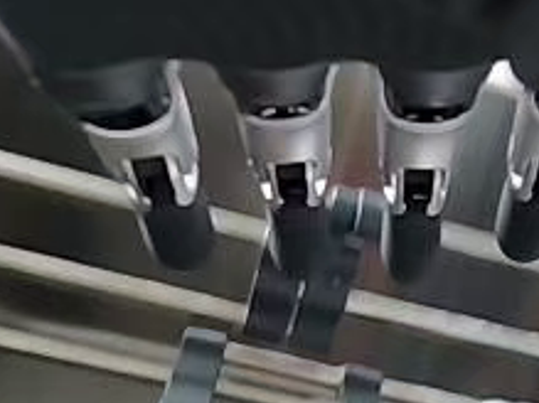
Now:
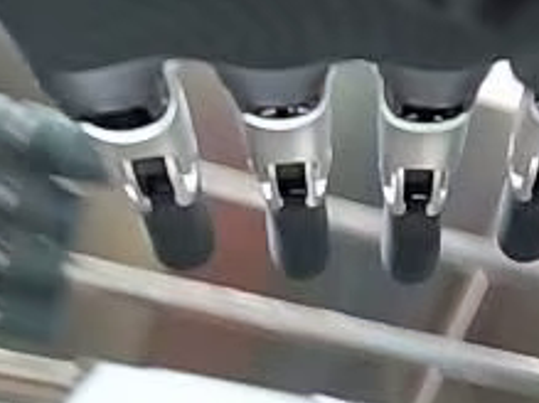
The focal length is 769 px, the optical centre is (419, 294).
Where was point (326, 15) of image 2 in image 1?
on the gripper
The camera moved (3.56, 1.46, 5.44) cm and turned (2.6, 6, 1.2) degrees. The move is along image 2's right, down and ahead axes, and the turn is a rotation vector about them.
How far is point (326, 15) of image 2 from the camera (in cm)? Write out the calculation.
Match in image 1: it moves with the camera, so can't triangulate
Depth: about 8.0 cm
